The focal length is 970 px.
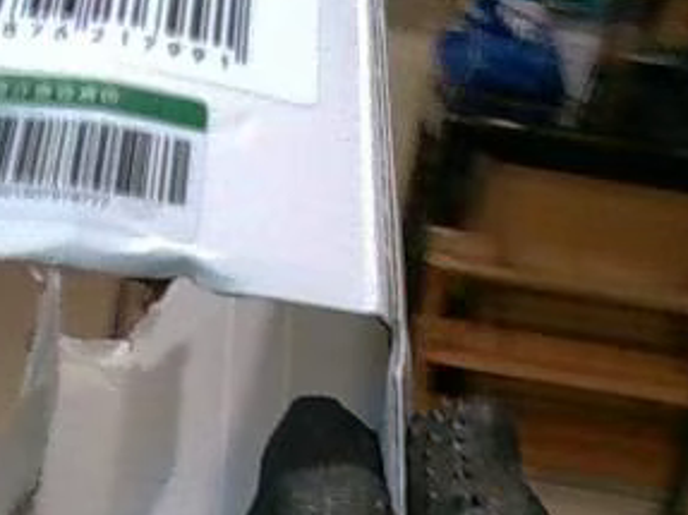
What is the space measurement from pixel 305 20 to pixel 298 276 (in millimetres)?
36

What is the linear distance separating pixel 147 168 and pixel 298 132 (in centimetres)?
1.7

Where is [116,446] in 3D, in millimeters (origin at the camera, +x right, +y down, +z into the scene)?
(-37, 31, 154)

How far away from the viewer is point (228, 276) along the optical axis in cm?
8.7

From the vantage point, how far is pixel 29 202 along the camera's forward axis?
3.44 inches

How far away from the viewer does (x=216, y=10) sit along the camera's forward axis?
107 mm

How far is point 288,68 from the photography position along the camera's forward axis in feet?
0.347

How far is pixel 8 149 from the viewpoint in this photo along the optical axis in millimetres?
91

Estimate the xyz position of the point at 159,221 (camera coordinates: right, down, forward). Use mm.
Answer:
(-17, -3, 88)

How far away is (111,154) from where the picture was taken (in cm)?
9.2

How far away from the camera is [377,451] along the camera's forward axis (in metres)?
0.087

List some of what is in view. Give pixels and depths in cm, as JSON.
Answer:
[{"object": "carton", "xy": [118, 159], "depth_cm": 9.2}]

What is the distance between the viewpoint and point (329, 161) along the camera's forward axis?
0.100m
